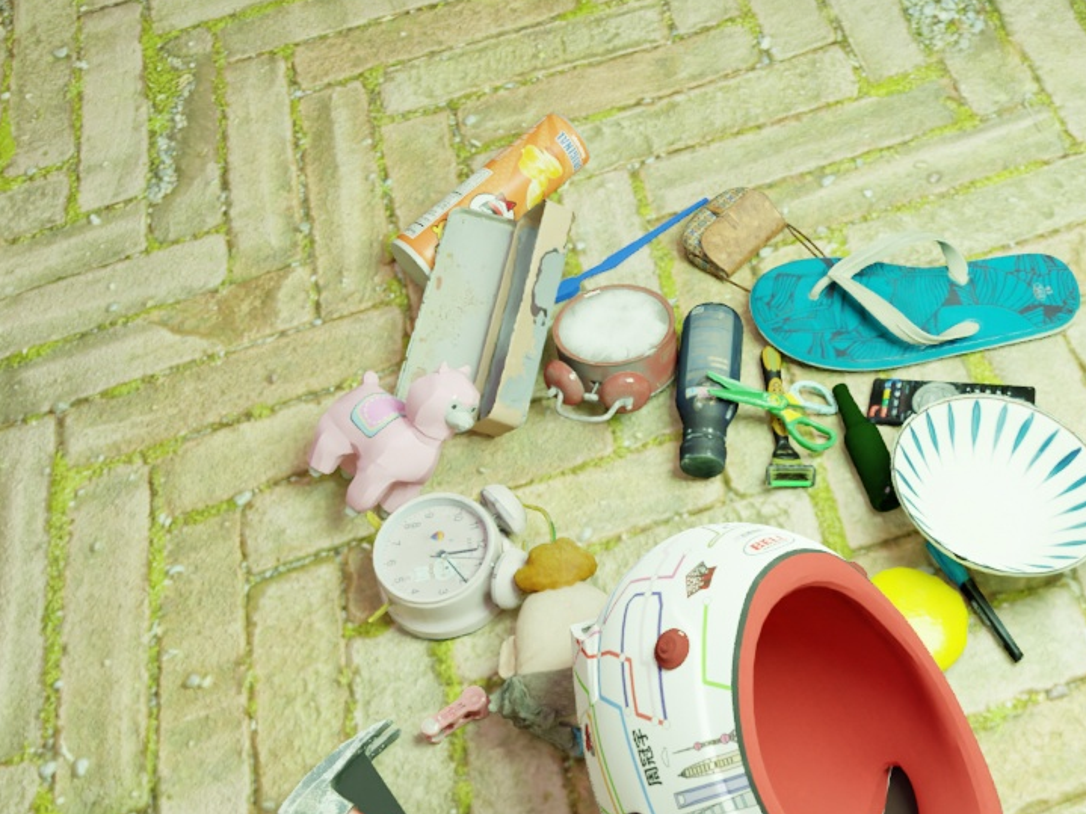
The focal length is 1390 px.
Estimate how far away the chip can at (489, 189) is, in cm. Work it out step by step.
Edge pixels: (400, 268), (578, 132)
Actual size across the view ≈ 21.9 cm
Size in pixels = √((578 - 400)² + (268 - 132)²) = 224 px
Distance from the camera = focal length · actual size / size in pixels = 1390 · 21.9 / 224 = 135.9 cm
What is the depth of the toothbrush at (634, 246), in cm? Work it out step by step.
Edge pixels: (557, 294), (707, 204)
Actual size across the view ≈ 16.9 cm
Size in pixels = √((707 - 557)² + (294 - 204)²) = 175 px
Distance from the camera = focal length · actual size / size in pixels = 1390 · 16.9 / 175 = 134.2 cm
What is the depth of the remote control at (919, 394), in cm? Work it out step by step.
Edge pixels: (870, 392), (1034, 401)
Actual size across the view ≈ 14.1 cm
Size in pixels = √((1034 - 870)² + (401 - 392)²) = 164 px
Distance from the camera = focal length · actual size / size in pixels = 1390 · 14.1 / 164 = 119.5 cm
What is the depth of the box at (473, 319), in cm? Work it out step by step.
Edge pixels: (548, 202), (479, 434)
Actual size across the view ≈ 21.8 cm
Size in pixels = √((548 - 479)² + (434 - 202)²) = 242 px
Distance from the camera = focal length · actual size / size in pixels = 1390 · 21.8 / 242 = 125.2 cm
